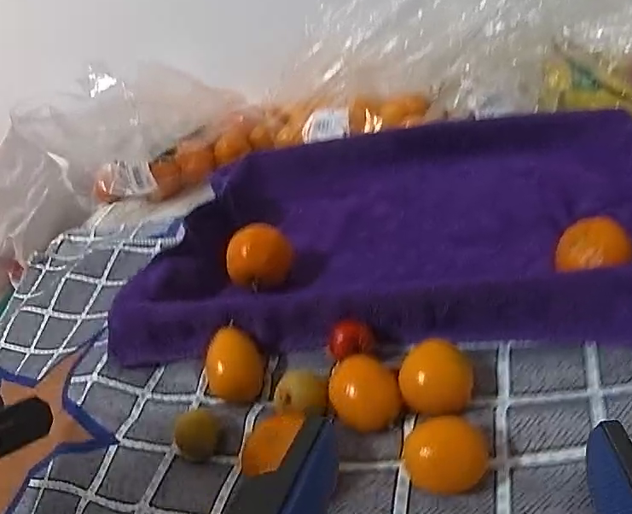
camera-to-point at [594, 315] distance (cm) = 22.1
distance from camera to the point at [489, 25] (cm) = 42.6
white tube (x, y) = Not in view.
small red fruit position in the image = [350, 339]
